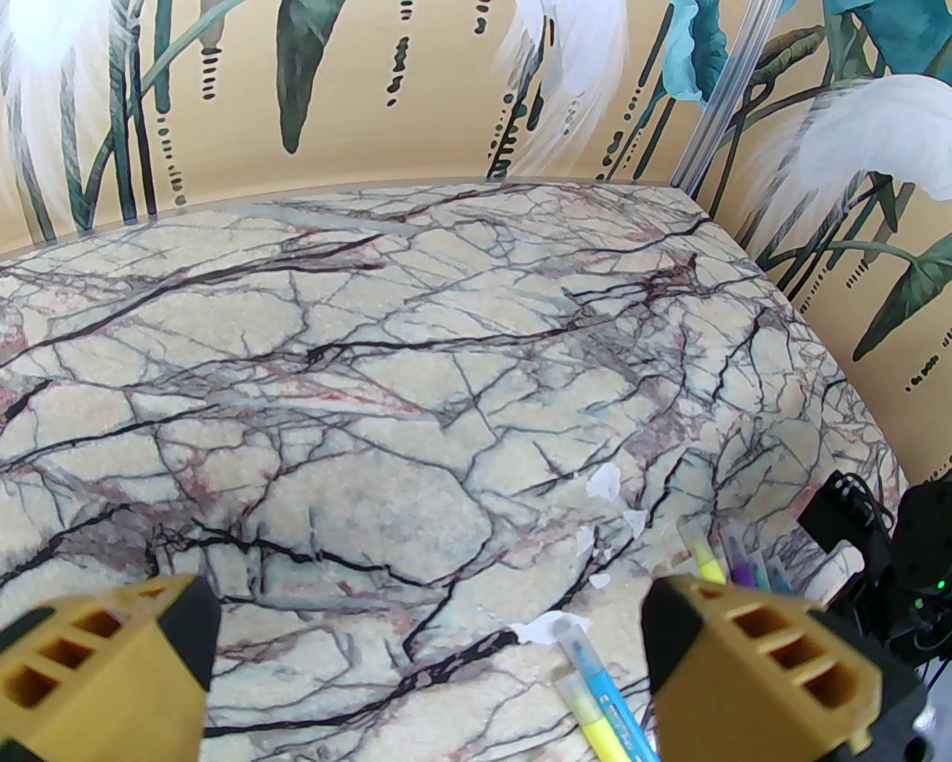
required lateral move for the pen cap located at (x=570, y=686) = right
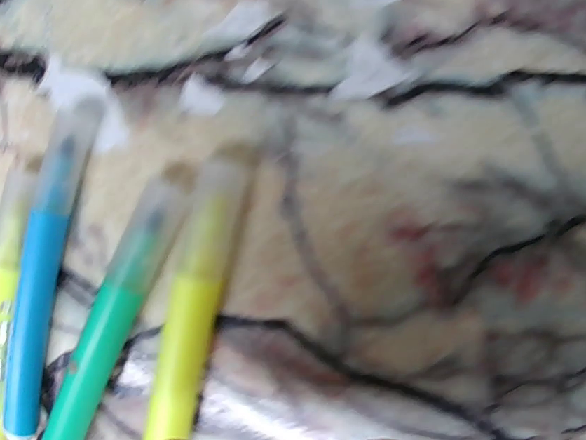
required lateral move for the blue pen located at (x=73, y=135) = left
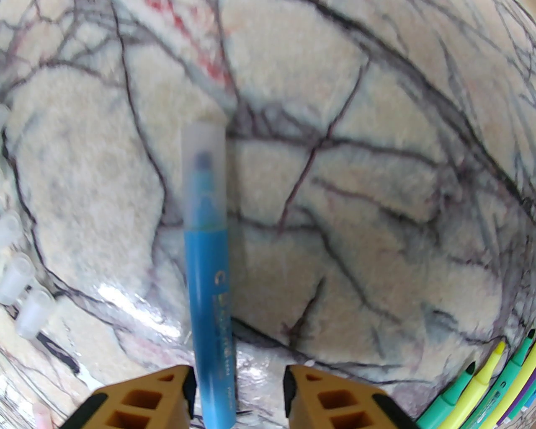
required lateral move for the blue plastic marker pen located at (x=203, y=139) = left
